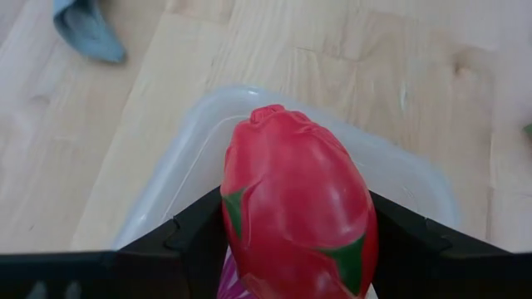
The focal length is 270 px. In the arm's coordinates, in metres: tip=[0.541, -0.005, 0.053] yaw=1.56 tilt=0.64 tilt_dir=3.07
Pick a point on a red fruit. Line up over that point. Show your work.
Red fruit: pixel (296, 217)
Going straight down, the gripper lands at: (292, 198)
Offset right in the picture ~ -0.005 m
Offset up in the picture ~ -0.010 m
Picture right, in the arm's axes = (cos(yaw), sin(yaw)) = (cos(1.56), sin(1.56)) = (0.011, 1.000)
Picture up, in the arm's axes = (-sin(yaw), cos(yaw)) = (-1.000, 0.011)
Move = offset right * picture right + offset up * picture up = -0.005 * (0.011, 1.000) + (-0.010) * (-1.000, 0.011) = (0.010, -0.005) m
Goal = tip + move = (0.541, -0.005) + (0.010, -0.005) = (0.551, -0.010) m
Distance to move = sqrt(0.010**2 + (-0.005)**2) = 0.011 m
Lined up before moving (within 0.02 m)? 0.011 < 0.02, so yes
